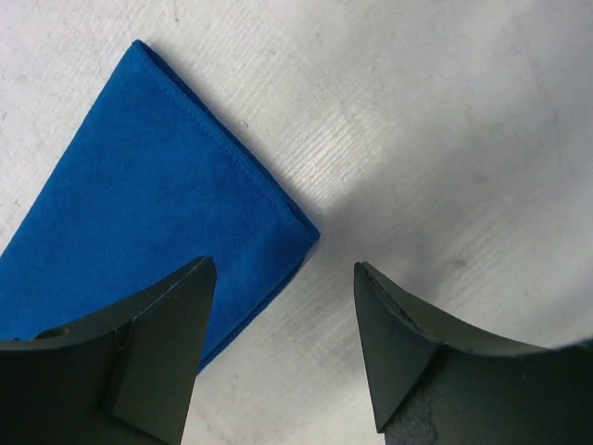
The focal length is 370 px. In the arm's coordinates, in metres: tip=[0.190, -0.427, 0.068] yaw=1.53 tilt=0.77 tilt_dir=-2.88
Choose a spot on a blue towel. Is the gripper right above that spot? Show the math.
Blue towel: pixel (153, 189)
Where the gripper would land: (309, 246)
Gap right in the picture ≈ -0.094 m
Gap up in the picture ≈ 0.028 m
Picture right, in the arm's axes = (cos(yaw), sin(yaw)) = (cos(1.53), sin(1.53)) = (0.041, 0.999)
Picture up, in the arm's axes = (-sin(yaw), cos(yaw)) = (-0.999, 0.041)
Move = gap right * picture right + gap up * picture up = -0.094 * (0.041, 0.999) + 0.028 * (-0.999, 0.041) = (-0.032, -0.093) m
Target = tip + move = (0.190, -0.427) + (-0.032, -0.093) = (0.158, -0.520) m
Distance to move = sqrt((-0.032)^2 + (-0.093)^2) = 0.098 m
Lined up (within 0.02 m)? 0.098 >= 0.02, so no
